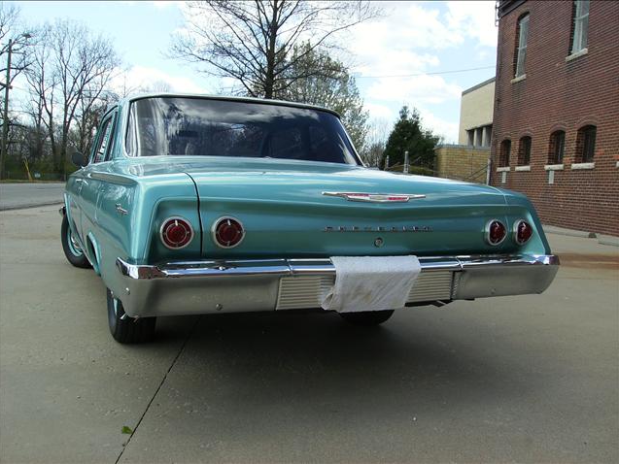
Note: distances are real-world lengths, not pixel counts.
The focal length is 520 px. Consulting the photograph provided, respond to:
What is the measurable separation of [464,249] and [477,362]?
1.10 meters

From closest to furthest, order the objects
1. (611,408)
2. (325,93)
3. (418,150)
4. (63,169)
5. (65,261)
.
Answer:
(611,408) < (65,261) < (325,93) < (418,150) < (63,169)

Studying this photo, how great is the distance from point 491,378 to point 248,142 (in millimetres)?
2296

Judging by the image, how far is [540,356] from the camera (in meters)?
3.72

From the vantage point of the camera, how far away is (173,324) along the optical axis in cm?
403

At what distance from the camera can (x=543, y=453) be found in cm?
242

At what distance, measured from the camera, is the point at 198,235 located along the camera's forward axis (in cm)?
230

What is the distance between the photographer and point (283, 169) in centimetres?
298

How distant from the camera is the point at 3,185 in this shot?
26.9 m

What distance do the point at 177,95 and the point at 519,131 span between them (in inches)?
513

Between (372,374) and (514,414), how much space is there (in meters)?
0.85

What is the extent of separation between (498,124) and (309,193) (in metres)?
15.0

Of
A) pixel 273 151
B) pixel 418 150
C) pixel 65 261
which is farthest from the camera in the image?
pixel 418 150

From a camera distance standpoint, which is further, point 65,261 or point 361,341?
point 65,261

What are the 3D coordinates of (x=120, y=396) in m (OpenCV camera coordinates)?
(-1.02, 0.89, 2.79)

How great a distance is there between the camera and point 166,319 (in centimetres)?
414

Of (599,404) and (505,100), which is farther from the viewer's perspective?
(505,100)

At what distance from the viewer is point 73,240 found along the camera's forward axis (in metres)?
5.68

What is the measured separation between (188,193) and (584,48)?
495 inches

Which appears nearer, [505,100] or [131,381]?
[131,381]

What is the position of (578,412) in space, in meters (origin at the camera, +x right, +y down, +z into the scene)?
(1.48, 0.99, 2.86)

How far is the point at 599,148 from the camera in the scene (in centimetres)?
1121

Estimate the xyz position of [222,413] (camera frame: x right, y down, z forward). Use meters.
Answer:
(-0.45, 0.93, 2.67)
